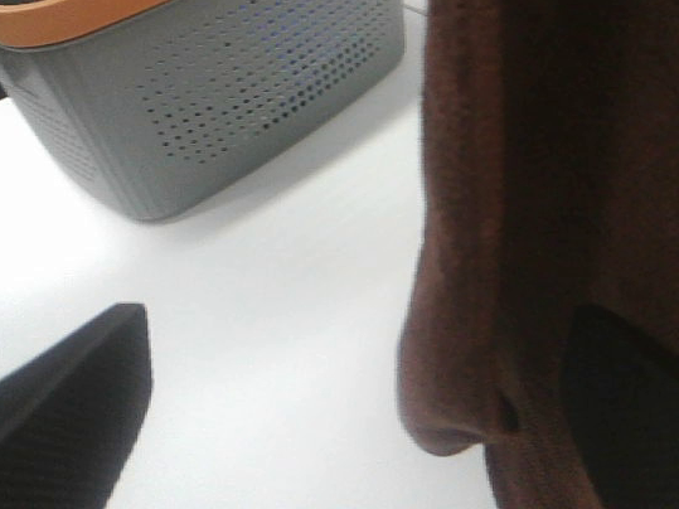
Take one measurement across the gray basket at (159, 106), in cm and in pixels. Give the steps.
True span ≈ 26.1 cm
Edge pixels: (34, 129), (401, 21)
Span in the image = √((401 − 34)² + (129 − 21)²) = 383 px
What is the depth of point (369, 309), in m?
0.327
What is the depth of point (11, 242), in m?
0.438
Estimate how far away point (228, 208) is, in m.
0.408
